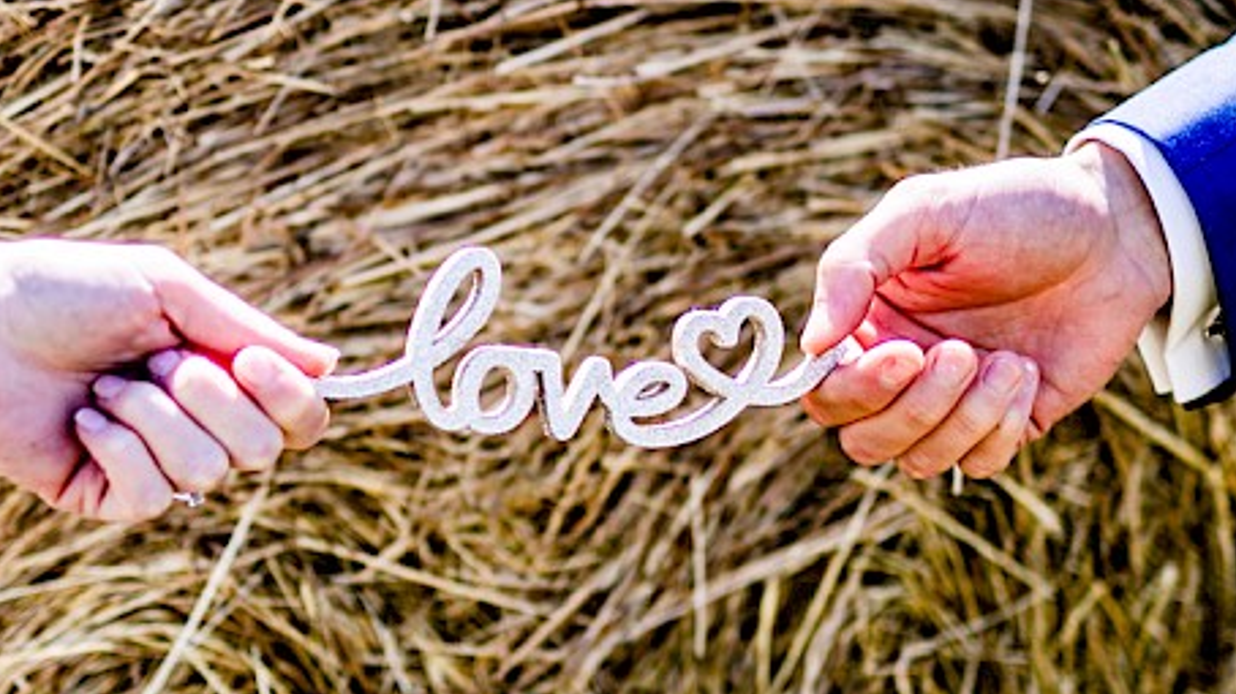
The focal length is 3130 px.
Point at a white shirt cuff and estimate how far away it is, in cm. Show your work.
Location: (1196, 292)
Edges: (1136, 131), (1204, 395)
Size in pixels = sqrt((1204 - 1136)^2 + (395 - 131)^2) = 273 px
Actual size ≈ 7.3 cm
Distance from the camera = focal length * actual size / size in pixels = 3130 * 7.3 / 273 = 83.7 cm
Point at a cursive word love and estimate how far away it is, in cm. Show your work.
Location: (583, 385)
Edges: (322, 379), (828, 374)
Size in pixels = sqrt((828 - 322)^2 + (379 - 374)^2) = 506 px
Actual size ≈ 14.4 cm
Distance from the camera = focal length * actual size / size in pixels = 3130 * 14.4 / 506 = 89.1 cm
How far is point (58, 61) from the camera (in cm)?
110.7
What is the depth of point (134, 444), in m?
0.853
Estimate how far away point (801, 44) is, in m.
1.166
